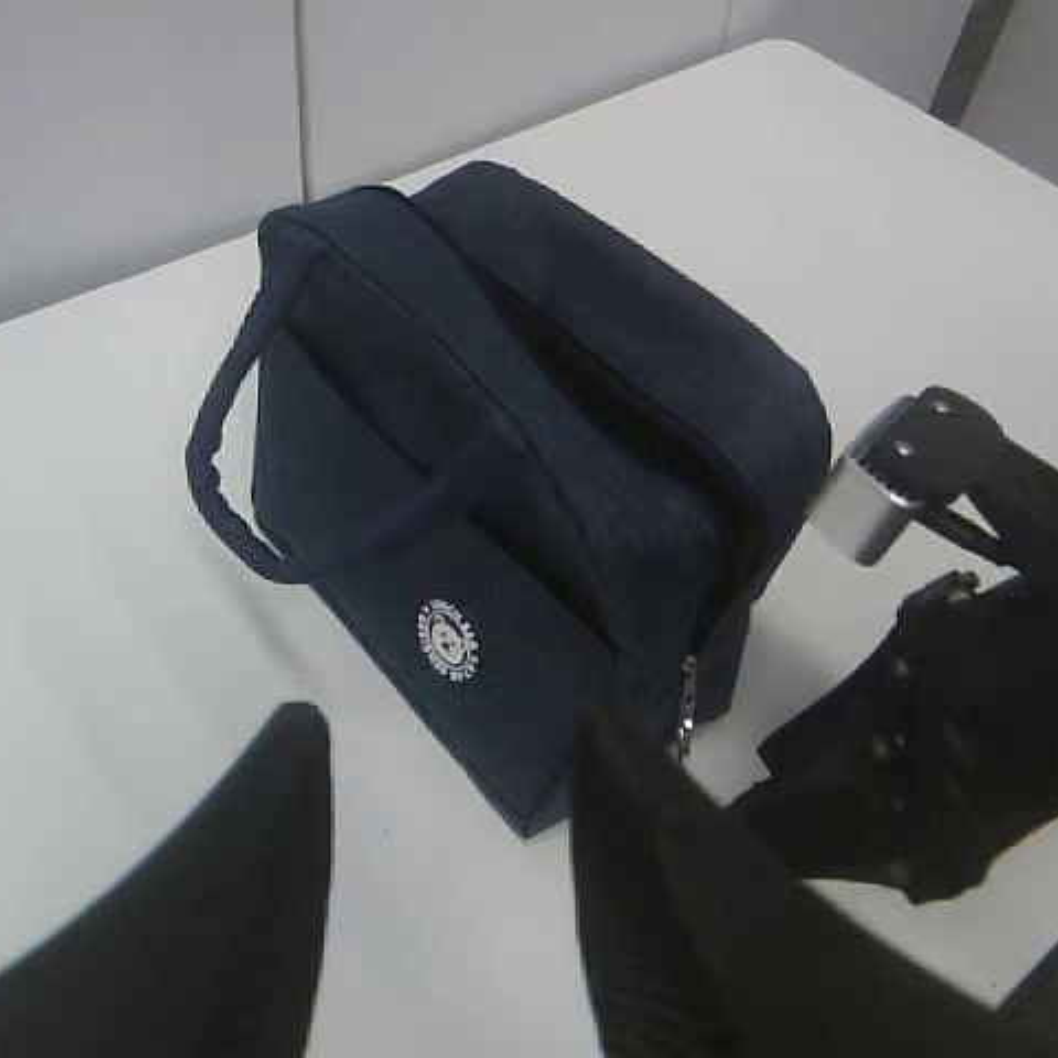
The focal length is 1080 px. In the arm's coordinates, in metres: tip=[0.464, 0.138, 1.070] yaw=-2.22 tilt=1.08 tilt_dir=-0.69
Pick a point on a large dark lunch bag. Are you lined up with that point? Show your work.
Large dark lunch bag: pixel (543, 474)
Spot straight below the gripper: below the picture
Offset right in the picture ≈ 0.040 m
Offset up in the picture ≈ 0.169 m
Picture right, in the arm's axes = (cos(yaw), sin(yaw)) = (cos(-2.22), sin(-2.22)) = (-0.605, -0.797)
Picture up, in the arm's axes = (-sin(yaw), cos(yaw)) = (0.797, -0.605)
Move = offset right × picture right + offset up × picture up = 0.040 × (-0.605, -0.797) + 0.169 × (0.797, -0.605) = (0.110, -0.134) m
Target = tip + move = (0.464, 0.138) + (0.110, -0.134) = (0.574, 0.004) m
Distance to move = √(0.110² + (-0.134)²) = 0.173 m
Lined up (within 0.02 m)? 0.173 ≥ 0.02, so no
